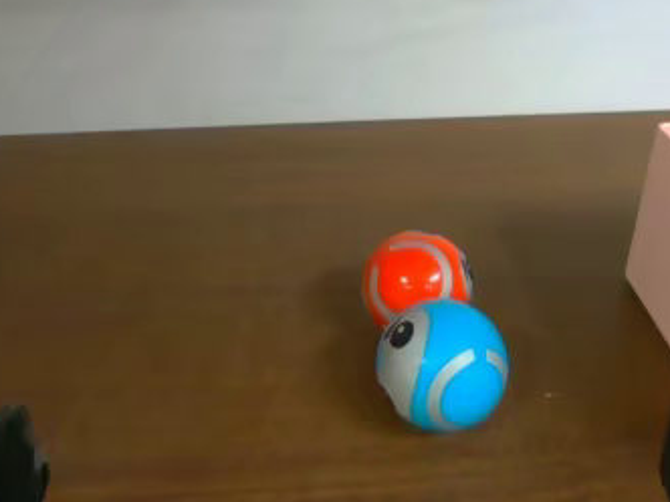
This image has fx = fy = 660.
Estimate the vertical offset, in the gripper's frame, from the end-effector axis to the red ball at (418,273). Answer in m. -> 0.103 m down
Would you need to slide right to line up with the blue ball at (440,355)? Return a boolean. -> true
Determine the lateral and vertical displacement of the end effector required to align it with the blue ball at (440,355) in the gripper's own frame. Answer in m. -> 0.035 m to the right, 0.106 m down
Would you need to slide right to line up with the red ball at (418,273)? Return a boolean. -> true
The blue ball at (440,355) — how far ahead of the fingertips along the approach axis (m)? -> about 0.149 m
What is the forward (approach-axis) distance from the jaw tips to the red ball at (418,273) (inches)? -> about 8.2 in
